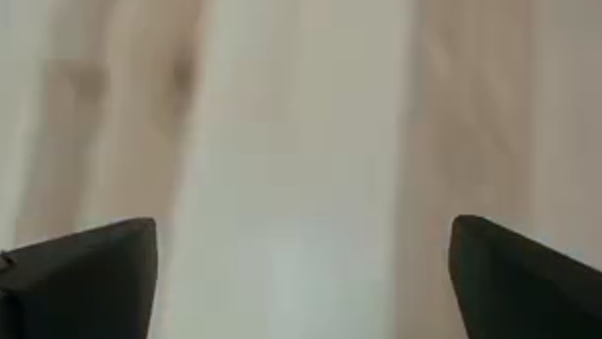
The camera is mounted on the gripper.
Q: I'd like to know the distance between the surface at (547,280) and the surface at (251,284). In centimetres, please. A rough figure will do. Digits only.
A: 17
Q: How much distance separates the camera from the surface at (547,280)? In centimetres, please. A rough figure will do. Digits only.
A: 8
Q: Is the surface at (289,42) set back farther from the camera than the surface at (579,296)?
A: Yes.
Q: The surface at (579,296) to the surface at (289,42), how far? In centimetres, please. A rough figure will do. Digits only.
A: 20
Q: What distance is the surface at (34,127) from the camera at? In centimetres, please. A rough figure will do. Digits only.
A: 28
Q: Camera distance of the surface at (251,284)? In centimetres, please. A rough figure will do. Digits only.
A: 25
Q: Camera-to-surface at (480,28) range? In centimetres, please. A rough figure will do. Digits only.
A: 25
